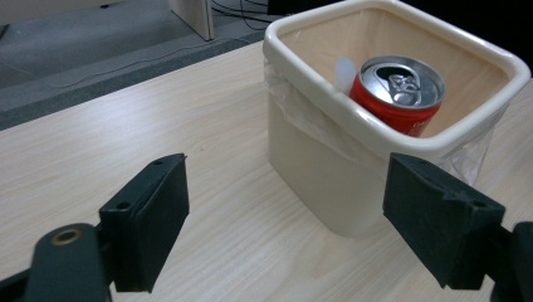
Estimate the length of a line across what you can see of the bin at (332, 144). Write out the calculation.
True size ≈ 19.1 cm
Edges: (265, 63), (479, 170)
Size in the image = √((479 - 265)² + (170 - 63)²) = 239 px
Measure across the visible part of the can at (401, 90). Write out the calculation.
True size ≈ 5.4 cm
Edges: (364, 65), (435, 113)
Size in the image = √((435 - 364)² + (113 - 65)²) = 86 px
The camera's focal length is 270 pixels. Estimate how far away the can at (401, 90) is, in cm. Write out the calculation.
Distance = focal length · true size / size in the image = 270 · 5.4 / 86 = 17.0 cm
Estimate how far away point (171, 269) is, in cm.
24.1
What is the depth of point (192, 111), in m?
0.371
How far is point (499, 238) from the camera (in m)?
0.063
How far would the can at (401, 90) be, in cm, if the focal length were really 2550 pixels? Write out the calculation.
Distance = focal length · true size / size in the image = 2550 · 5.4 / 86 = 160.1 cm
